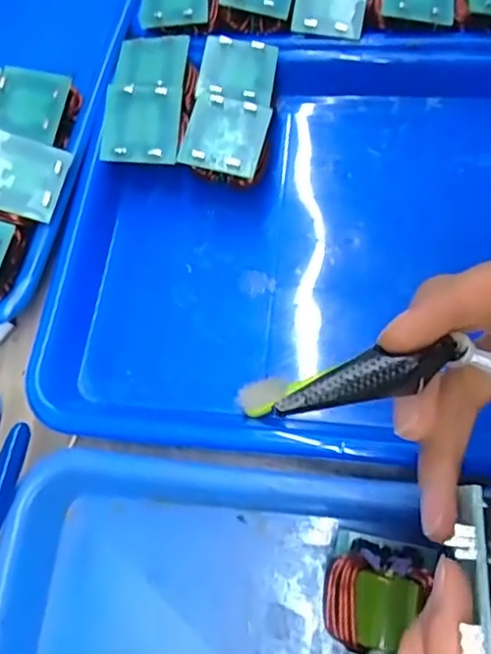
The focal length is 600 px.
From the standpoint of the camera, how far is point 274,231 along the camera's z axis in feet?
1.186

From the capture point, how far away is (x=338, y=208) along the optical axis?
1.182 ft

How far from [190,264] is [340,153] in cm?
12.0

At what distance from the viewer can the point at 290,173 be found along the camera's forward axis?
14.39 inches

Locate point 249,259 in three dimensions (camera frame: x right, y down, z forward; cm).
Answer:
(0.3, -4.2, 35.9)

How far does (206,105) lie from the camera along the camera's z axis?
0.338m

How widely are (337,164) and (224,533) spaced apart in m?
0.223

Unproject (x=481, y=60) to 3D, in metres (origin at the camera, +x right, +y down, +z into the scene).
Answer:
(0.149, -0.167, 0.352)

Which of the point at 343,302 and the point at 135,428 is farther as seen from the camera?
the point at 343,302

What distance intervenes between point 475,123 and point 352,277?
136 millimetres

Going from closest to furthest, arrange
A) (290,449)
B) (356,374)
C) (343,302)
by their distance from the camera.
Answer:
(356,374) < (290,449) < (343,302)

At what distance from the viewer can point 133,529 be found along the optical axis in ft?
1.039

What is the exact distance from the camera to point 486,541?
0.144 metres

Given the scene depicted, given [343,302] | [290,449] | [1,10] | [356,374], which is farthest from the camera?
[1,10]

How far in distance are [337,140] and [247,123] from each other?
72 millimetres

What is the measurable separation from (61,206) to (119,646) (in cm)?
22.6

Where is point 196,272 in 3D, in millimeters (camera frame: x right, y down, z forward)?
(-29, -34, 359)

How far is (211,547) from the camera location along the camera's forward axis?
0.311 meters

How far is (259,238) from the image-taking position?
1.187 ft

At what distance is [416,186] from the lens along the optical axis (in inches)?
14.08

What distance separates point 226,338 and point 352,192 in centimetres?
11.9

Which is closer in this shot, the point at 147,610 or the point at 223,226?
the point at 147,610

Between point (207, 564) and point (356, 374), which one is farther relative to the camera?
point (207, 564)
